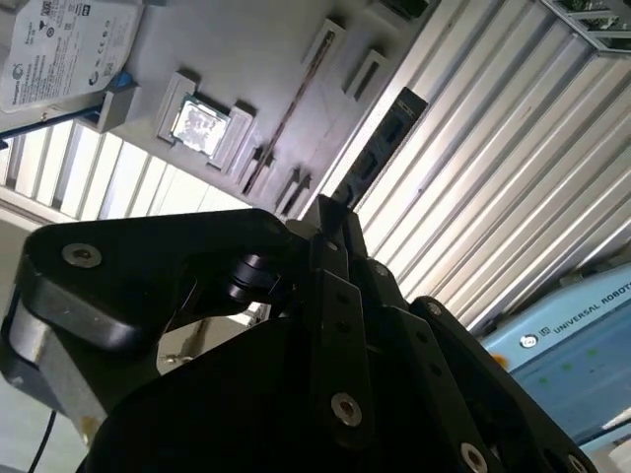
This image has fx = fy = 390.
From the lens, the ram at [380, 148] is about 5.5 inches away.
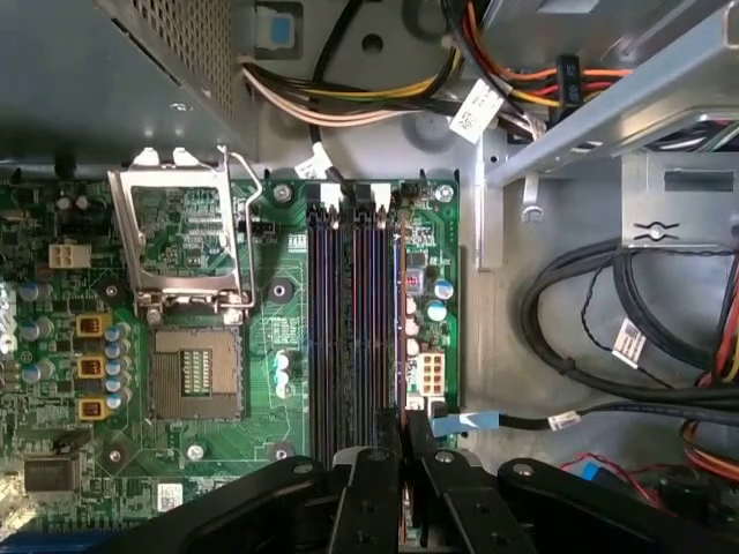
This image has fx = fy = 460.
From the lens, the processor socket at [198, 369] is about 8.0 inches away.
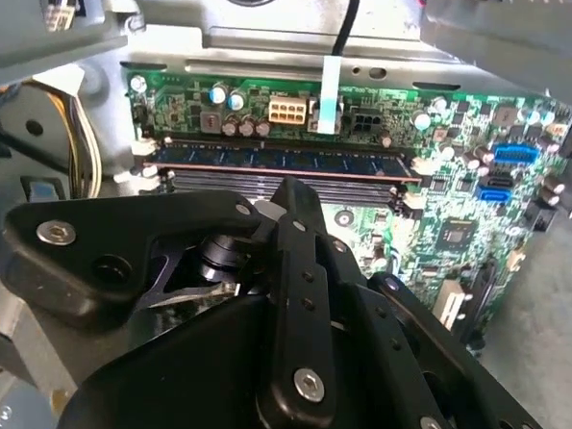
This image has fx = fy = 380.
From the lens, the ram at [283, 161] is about 7.5 inches away.
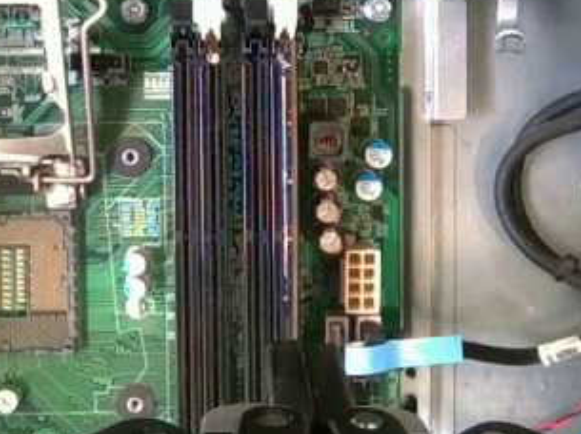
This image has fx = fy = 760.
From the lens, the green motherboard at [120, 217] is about 8.8 inches away.
